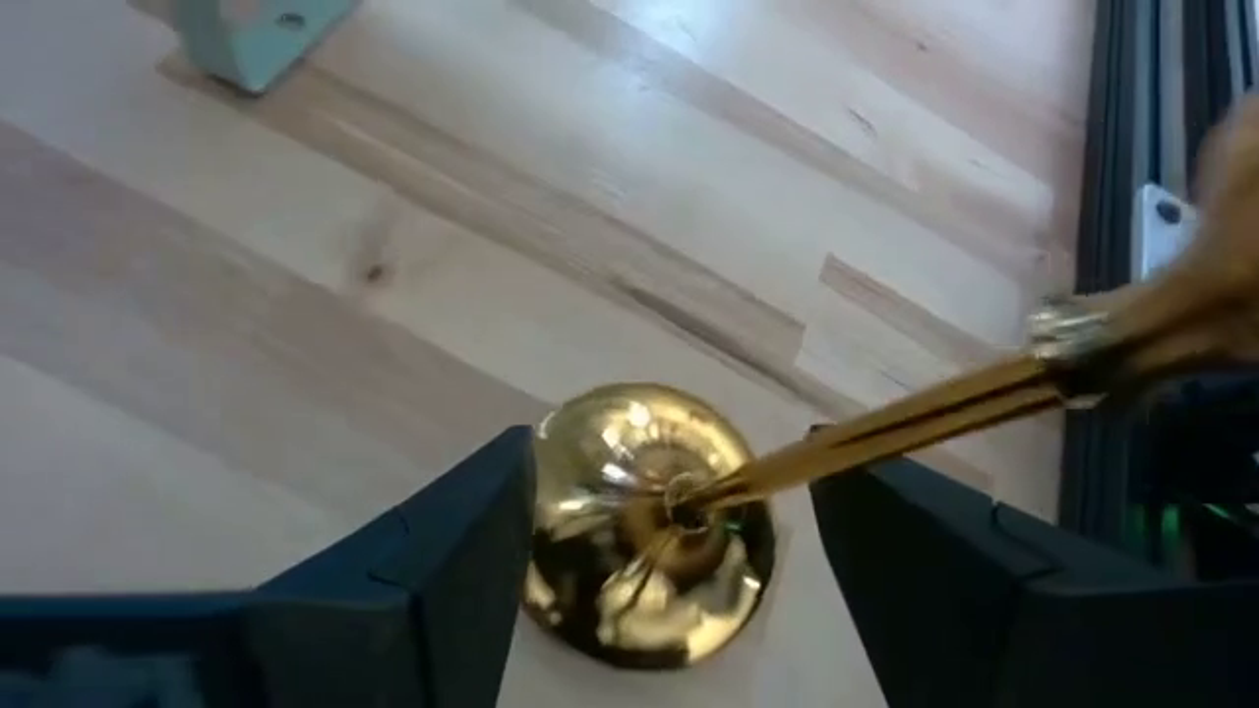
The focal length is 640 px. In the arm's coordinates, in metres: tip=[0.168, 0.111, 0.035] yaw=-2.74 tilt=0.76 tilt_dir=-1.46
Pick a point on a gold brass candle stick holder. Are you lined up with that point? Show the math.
Gold brass candle stick holder: at (640, 531)
Going straight down, the gripper lands at: (627, 495)
Gap right in the image ≈ 0.003 m
Gap up in the image ≈ -0.008 m
Image right, in the arm's axes = (cos(yaw), sin(yaw)) = (cos(-2.74), sin(-2.74)) = (-0.920, -0.391)
Image up, in the arm's axes = (-sin(yaw), cos(yaw)) = (0.391, -0.920)
Move = gap right * image right + gap up * image up = 0.003 * (-0.920, -0.391) + (-0.008) * (0.391, -0.920) = (-0.006, 0.006) m
New position = tip + move = (0.168, 0.111) + (-0.006, 0.006) = (0.162, 0.117) m
Distance to move = sqrt((-0.006)^2 + 0.006^2) = 0.008 m
Lined up (within 0.02 m)? 0.008 < 0.02, so yes
